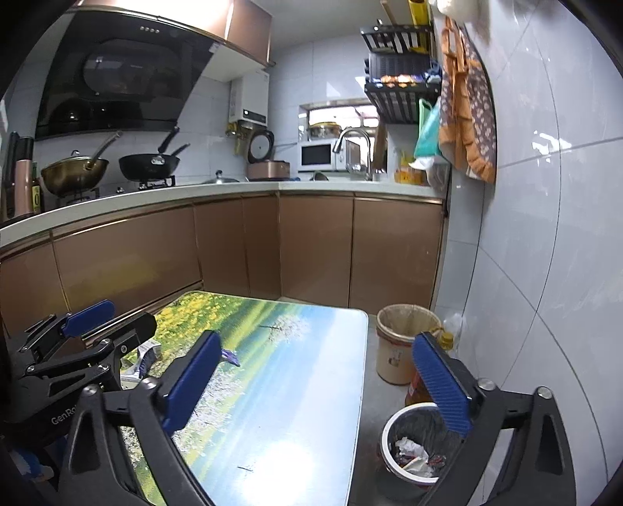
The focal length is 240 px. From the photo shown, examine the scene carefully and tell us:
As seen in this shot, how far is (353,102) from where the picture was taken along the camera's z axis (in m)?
1.560

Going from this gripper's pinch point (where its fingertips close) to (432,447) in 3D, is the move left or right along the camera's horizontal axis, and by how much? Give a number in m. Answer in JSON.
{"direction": "right", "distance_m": 0.335}

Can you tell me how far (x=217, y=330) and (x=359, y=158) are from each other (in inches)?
61.92

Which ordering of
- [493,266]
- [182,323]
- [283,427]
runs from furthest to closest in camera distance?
[493,266] > [182,323] > [283,427]

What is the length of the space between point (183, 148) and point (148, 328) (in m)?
1.015

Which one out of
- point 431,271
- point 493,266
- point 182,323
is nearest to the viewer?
point 182,323

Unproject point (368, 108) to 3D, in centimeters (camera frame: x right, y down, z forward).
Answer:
(41.1, -125.8, 159.3)

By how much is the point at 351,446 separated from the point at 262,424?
0.444 feet

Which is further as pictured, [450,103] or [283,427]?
[450,103]

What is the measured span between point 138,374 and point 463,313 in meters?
1.146

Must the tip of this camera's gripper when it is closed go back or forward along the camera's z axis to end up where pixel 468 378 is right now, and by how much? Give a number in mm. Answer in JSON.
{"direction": "back", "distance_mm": 57}

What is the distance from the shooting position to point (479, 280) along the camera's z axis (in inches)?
29.46

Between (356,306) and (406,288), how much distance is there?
30.7cm

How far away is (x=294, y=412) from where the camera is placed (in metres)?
0.323

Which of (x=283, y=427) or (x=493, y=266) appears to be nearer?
(x=283, y=427)

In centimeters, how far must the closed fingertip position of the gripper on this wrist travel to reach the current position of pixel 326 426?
26.4

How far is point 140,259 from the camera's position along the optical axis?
63.7 centimetres

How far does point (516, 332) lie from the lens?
37.5 centimetres

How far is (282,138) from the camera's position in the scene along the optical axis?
179.4 cm

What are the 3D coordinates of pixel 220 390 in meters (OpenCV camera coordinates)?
(-0.169, 0.220, 0.355)

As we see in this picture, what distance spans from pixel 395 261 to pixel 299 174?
1103mm

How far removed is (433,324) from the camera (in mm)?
913

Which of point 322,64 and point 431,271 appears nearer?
point 431,271

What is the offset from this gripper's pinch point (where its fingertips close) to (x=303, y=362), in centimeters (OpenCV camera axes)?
(-2.7, 15.3, 31.1)

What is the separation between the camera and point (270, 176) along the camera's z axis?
1.610m

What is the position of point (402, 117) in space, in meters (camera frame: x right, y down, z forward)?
(0.561, -0.970, 1.293)

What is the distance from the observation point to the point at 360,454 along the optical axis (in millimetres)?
597
